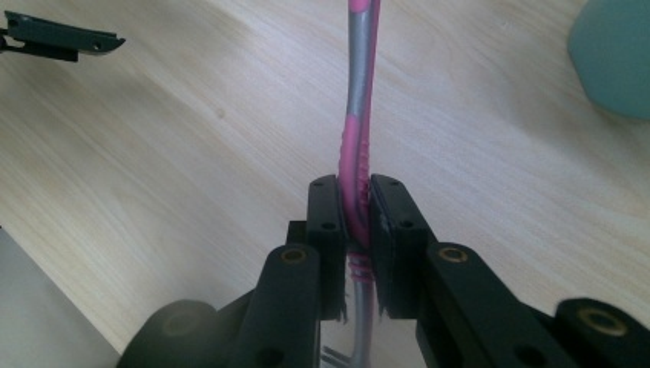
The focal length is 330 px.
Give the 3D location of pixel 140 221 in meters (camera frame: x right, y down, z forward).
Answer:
(-0.113, 0.023, 0.203)

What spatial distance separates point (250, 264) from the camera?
7.45 inches

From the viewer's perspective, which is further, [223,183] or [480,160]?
[223,183]

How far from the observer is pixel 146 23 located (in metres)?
0.212

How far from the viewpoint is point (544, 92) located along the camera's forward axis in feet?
0.549

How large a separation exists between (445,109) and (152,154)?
0.570 ft

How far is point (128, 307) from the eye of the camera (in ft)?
0.658

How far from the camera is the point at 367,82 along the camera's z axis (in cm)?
8.7

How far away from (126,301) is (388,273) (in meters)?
0.189

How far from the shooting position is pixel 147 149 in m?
0.206

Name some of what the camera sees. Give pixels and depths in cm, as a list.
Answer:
- toothbrush (359, 92): 8.8 cm
- mug (613, 62): 13.9 cm

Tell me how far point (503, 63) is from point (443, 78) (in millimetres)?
31

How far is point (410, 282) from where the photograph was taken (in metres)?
0.078

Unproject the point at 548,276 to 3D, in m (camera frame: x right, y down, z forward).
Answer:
(0.110, 0.046, 0.162)

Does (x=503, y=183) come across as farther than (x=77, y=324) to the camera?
No

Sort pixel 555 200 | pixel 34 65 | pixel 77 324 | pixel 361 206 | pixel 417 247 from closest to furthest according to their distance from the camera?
pixel 417 247 → pixel 361 206 → pixel 555 200 → pixel 34 65 → pixel 77 324

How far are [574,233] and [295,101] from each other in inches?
6.25

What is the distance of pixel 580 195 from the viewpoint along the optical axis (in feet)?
0.531
